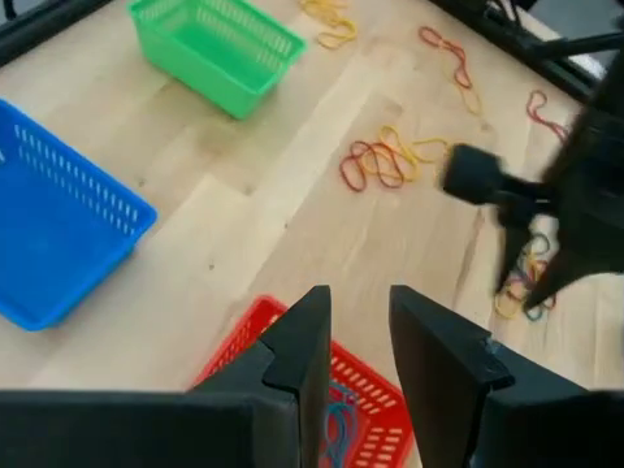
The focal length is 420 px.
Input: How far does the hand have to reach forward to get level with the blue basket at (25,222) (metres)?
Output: 0.216 m
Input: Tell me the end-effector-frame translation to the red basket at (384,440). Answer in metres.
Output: 0.037 m right, 0.201 m down, 0.154 m forward
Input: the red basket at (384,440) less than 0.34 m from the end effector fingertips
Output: yep
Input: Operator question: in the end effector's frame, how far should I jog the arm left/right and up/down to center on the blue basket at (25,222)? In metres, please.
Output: 0.244 m left, 0.046 m down
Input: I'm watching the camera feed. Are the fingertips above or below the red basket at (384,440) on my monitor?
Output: above
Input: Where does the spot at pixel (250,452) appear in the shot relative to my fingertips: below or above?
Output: below
